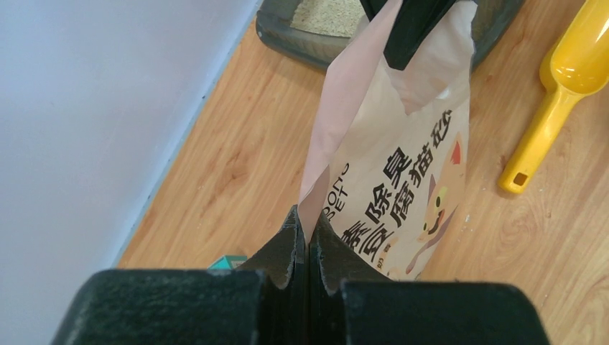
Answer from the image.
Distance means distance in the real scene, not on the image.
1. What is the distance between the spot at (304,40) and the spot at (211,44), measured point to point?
About 27.2 centimeters, straight-line.
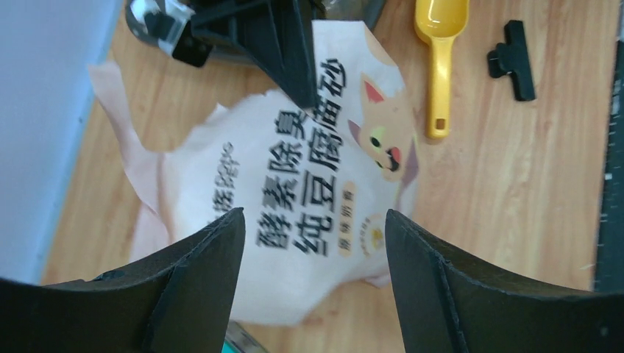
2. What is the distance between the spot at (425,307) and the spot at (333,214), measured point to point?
About 13.8 centimeters, straight-line.
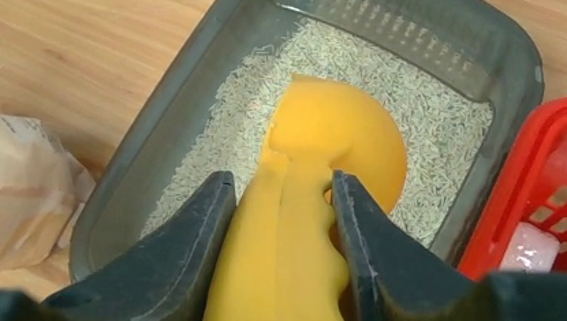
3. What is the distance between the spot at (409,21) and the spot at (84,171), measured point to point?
About 30.2 centimeters, straight-line.
